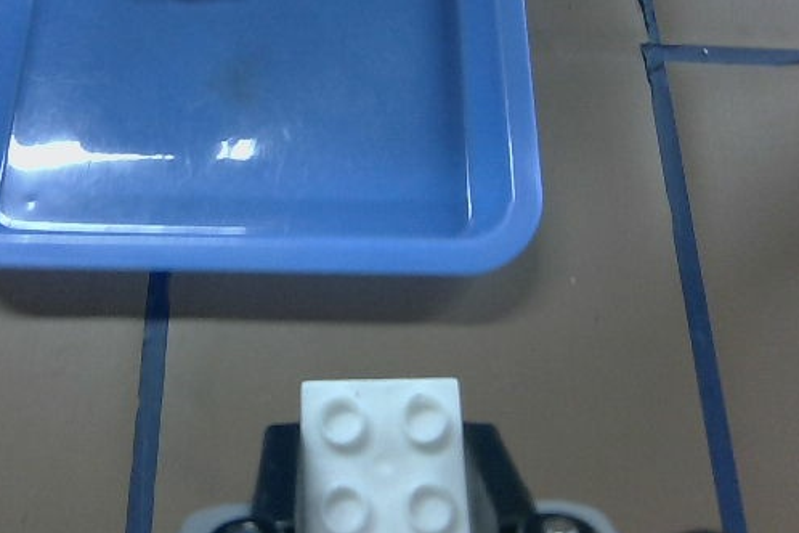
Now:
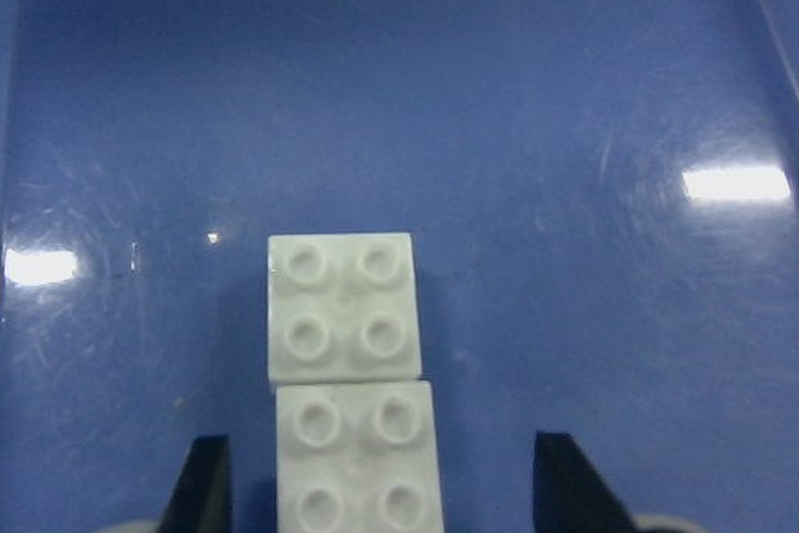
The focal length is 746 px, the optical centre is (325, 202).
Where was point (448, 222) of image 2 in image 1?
out of view
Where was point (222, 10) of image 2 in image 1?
out of view
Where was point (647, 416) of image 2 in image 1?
[327, 10]
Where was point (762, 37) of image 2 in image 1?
out of view
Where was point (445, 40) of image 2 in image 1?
out of view
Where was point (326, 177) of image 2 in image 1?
out of view
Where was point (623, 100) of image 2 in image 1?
out of view
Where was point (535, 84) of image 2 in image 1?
out of view
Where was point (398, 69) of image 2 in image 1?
out of view
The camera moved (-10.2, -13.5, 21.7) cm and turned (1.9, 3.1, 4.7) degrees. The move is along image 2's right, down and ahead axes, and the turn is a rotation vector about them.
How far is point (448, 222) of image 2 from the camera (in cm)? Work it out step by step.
In image 1: out of view, so can't triangulate
Estimated depth ~ 19.1 cm
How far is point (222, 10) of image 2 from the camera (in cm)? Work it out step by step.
In image 1: out of view, so can't triangulate
Estimated depth ~ 21.4 cm
